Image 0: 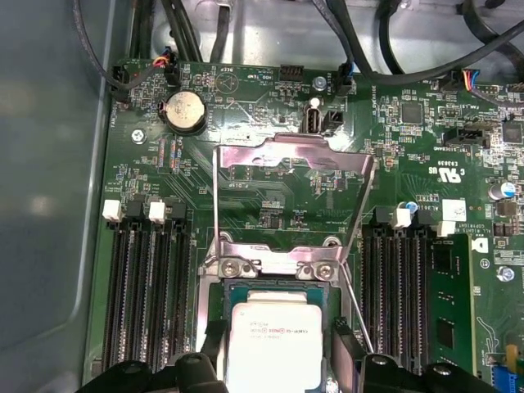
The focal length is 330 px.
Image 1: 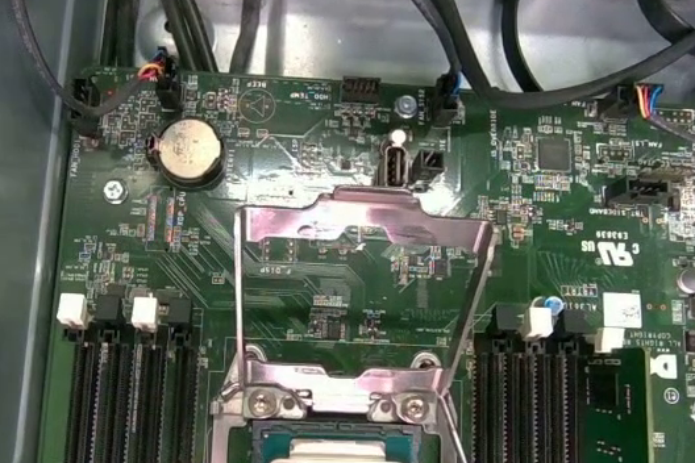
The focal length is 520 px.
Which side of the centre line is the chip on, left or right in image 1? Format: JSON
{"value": "right"}
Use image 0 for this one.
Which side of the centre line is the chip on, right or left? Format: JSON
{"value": "right"}
